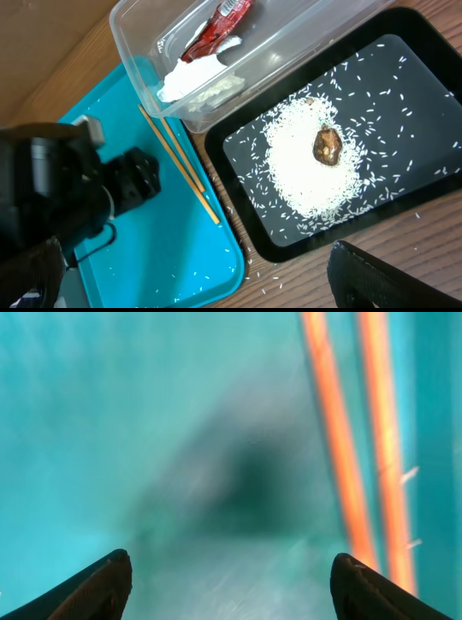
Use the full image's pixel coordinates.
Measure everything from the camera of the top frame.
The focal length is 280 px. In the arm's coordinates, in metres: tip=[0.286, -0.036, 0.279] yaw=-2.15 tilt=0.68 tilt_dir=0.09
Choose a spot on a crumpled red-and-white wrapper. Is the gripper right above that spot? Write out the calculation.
Crumpled red-and-white wrapper: at (217, 25)
Spot straight below the gripper: (297, 200)
Gap right in the image ≈ -0.093 m
Gap up in the image ≈ 0.233 m
Image right, in the arm's axes = (cos(yaw), sin(yaw)) = (cos(-2.15), sin(-2.15)) = (-0.547, -0.837)
Image up, in the arm's axes = (-sin(yaw), cos(yaw)) = (0.837, -0.547)
Move = gap right · image right + gap up · image up = -0.093 · (-0.547, -0.837) + 0.233 · (0.837, -0.547) = (0.246, -0.050) m
Goal = tip + move = (0.286, -0.036) + (0.246, -0.050) = (0.532, -0.086) m
Length of the move = √(0.246² + (-0.050)²) = 0.251 m
Lined up (within 0.02 m)? 0.251 ≥ 0.02, so no
